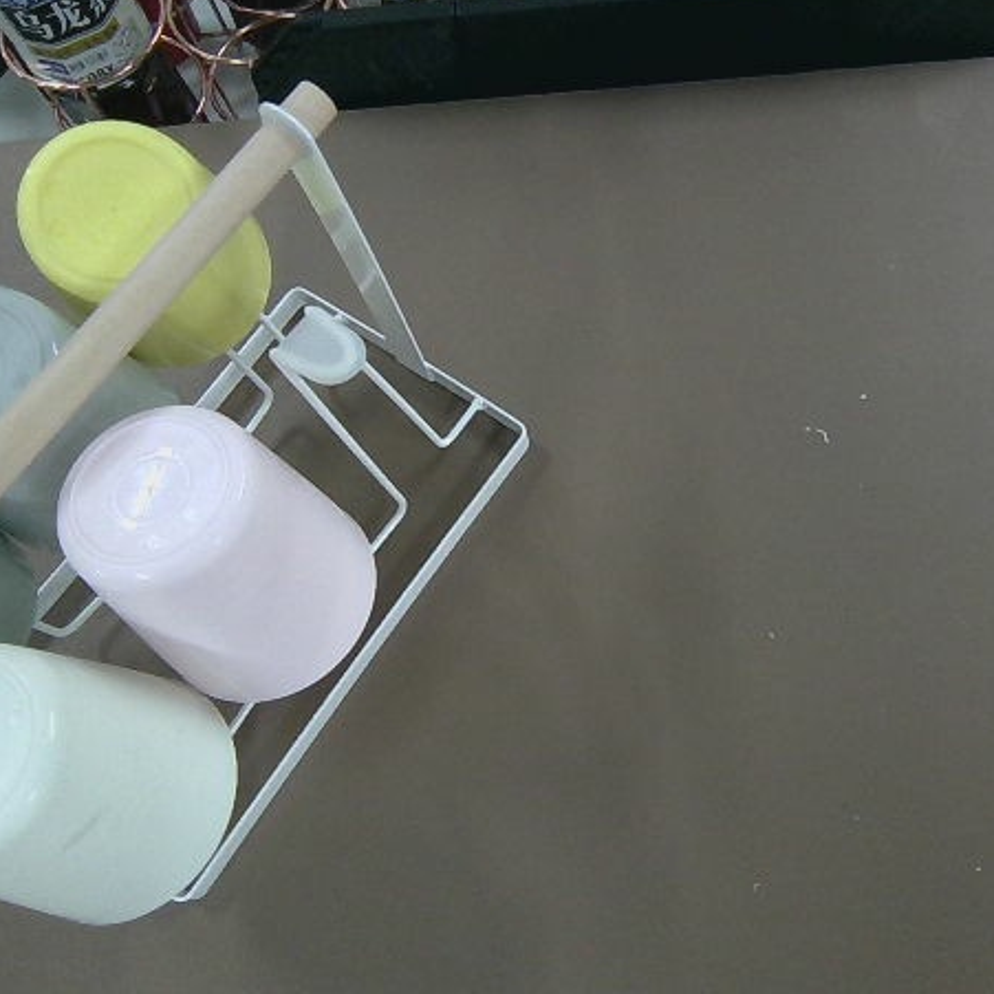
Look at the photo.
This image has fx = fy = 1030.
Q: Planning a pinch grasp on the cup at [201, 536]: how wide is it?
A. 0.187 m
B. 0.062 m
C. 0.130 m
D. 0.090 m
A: B
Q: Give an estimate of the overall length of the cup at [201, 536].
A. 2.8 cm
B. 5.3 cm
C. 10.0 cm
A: C
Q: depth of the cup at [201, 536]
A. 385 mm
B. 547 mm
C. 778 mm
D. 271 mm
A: D
